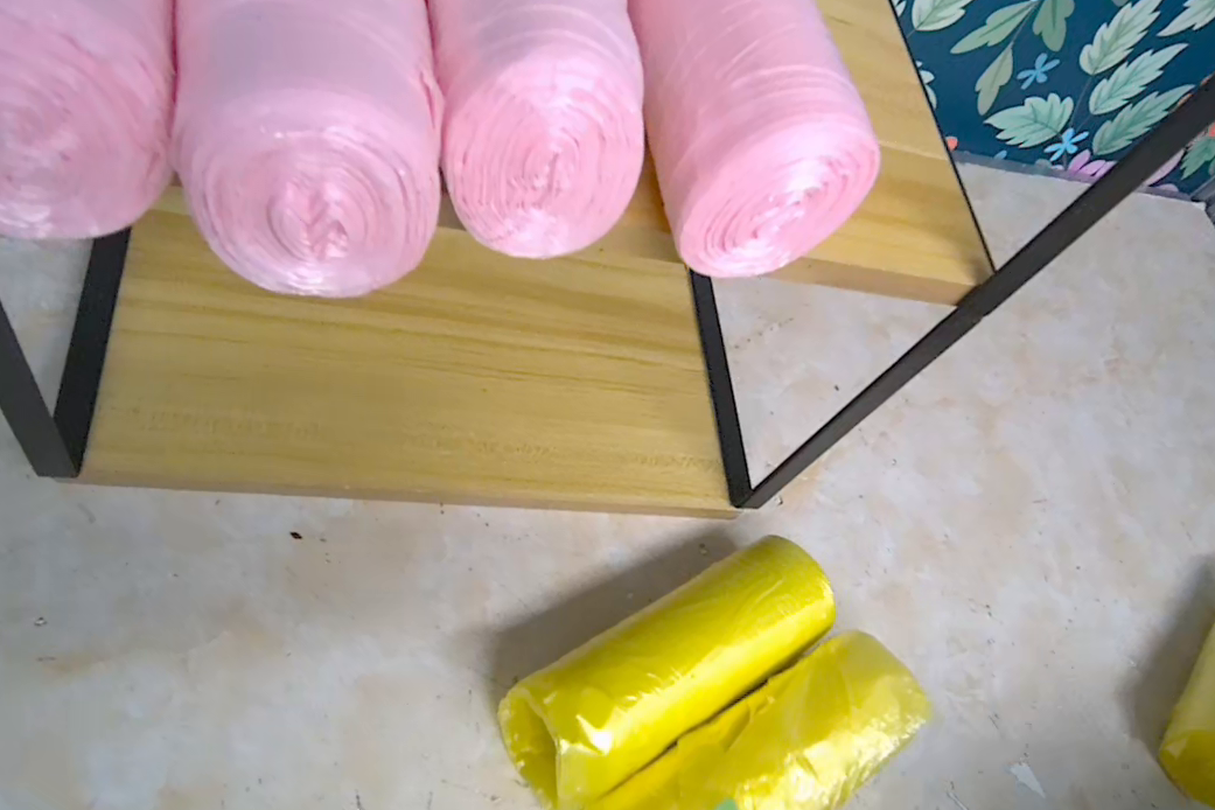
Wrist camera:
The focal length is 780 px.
Need to know how long the yellow roll located at (591, 719) is before moving on. A rough figure will do. Answer: 147 millimetres.
